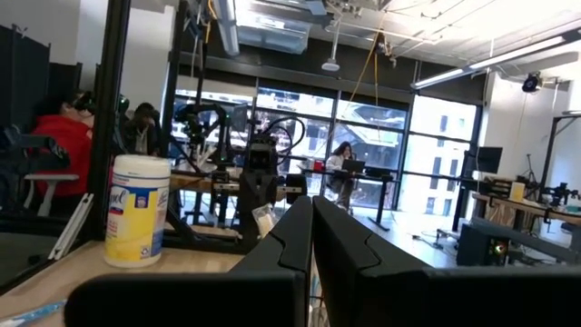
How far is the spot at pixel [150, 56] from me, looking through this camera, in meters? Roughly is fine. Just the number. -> 3.51
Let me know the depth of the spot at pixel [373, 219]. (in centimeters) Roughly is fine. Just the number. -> 455
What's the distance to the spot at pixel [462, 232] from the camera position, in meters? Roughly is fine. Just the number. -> 3.22
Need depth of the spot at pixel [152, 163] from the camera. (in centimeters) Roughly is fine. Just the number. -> 57
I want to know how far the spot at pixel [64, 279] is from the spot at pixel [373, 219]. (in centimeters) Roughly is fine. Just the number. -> 445
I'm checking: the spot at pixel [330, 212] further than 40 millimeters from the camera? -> Yes
